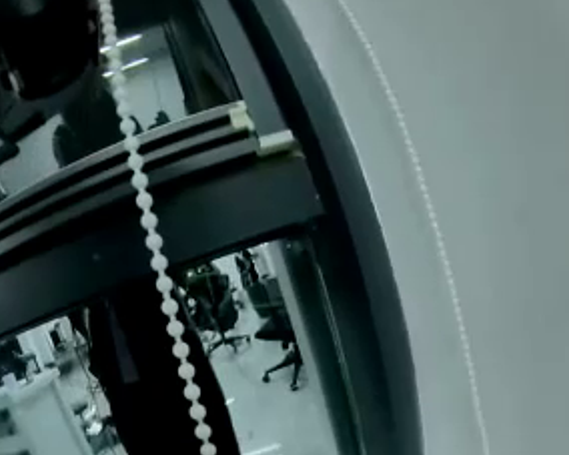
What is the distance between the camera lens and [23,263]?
23.9 cm

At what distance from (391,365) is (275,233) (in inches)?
6.78

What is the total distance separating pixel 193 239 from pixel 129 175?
3.45 inches

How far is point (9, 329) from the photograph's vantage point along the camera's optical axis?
22.5cm

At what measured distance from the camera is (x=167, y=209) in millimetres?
281

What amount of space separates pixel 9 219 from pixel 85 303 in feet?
0.409

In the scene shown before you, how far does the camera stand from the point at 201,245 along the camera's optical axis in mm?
284

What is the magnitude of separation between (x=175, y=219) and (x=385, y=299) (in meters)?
0.209

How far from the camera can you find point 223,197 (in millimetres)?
296

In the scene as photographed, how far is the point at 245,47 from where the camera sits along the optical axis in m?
0.314

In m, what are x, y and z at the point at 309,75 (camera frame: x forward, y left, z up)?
(0.291, -0.026, 0.142)

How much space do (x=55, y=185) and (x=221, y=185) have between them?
16.8cm

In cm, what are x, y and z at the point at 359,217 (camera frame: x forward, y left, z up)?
(27.9, -6.6, 1.0)

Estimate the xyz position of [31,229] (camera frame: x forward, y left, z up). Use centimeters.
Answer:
(24.2, 24.7, 1.4)

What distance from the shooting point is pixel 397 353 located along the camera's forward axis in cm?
27.1

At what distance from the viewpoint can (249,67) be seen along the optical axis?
310 mm

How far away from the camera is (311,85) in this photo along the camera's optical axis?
0.949ft

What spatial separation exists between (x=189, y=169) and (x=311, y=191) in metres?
0.121
